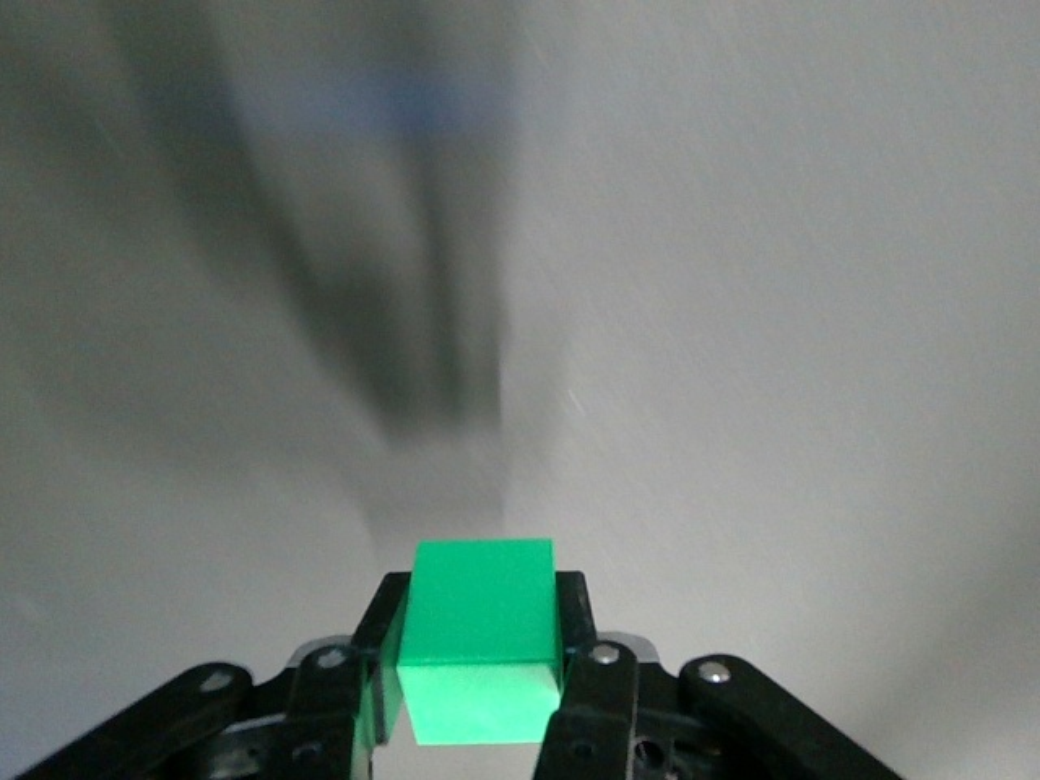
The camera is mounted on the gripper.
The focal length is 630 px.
Grasp planning: width of the green cube? No need to be exact. Say it as you would aloud. Answer: Thirty-four millimetres.
